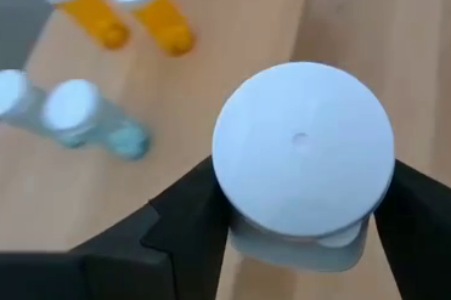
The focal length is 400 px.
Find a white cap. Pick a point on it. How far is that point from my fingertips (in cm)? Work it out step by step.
Where the fingertips would meet: pixel (299, 176), depth ≈ 11.0 cm
White cap: pixel (303, 158), depth ≈ 8.0 cm
Ahead = object depth - fingertip depth = 8.0 - 11.0 = -3.0 cm
Right of the fingertips ≈ -0.2 cm
Down from the fingertips ≈ -0.9 cm
Straight-line distance = √(ahead² + right² + down²) = √((-3.0)² + (-0.2)² + (-0.9)²) = 3.1 cm
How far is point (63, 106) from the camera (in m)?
0.186
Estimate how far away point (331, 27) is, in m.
0.410
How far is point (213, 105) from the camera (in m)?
0.235
